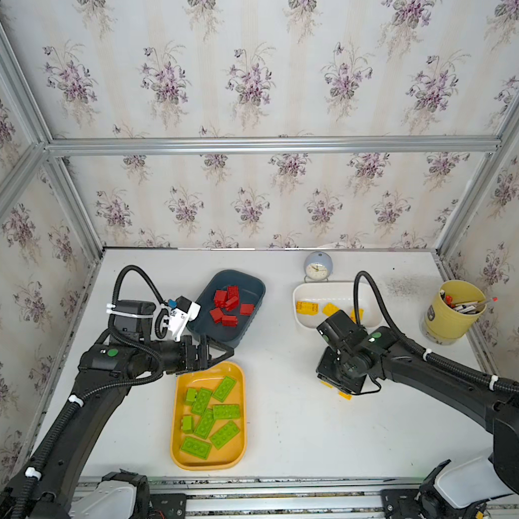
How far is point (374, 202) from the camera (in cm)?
117.9
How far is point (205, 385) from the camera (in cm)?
92.2
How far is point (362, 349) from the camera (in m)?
0.617
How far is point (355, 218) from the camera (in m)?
1.215
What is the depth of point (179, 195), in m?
1.153
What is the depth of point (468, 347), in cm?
101.0
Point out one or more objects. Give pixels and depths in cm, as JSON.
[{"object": "green lego brick", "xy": [220, 412], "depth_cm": 85.8}, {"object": "yellow pen cup", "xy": [456, 305], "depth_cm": 98.7}]
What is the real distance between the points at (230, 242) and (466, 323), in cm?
75.2
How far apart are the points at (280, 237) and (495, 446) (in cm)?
91.1
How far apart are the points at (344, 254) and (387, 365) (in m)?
0.736
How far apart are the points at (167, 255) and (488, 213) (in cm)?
101.5
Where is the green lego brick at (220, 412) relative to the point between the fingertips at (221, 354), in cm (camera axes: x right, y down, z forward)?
-1.4, 15.5, 10.7
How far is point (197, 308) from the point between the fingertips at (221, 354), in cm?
10.8
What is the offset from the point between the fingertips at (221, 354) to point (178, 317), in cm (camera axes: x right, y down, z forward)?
-7.9, -7.8, -3.7
